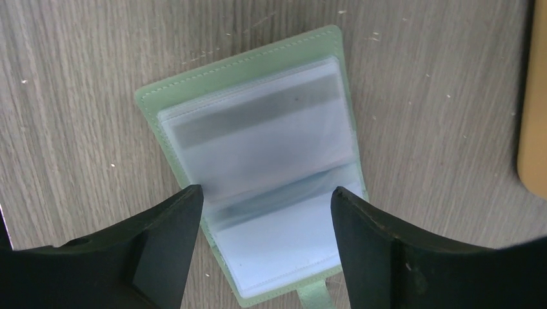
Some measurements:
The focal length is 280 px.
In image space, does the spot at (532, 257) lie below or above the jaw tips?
below
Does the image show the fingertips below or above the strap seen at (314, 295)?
above
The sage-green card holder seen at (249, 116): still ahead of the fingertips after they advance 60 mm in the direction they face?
no
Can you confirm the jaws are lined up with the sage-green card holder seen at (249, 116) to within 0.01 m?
no
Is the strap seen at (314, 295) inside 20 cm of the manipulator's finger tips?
yes
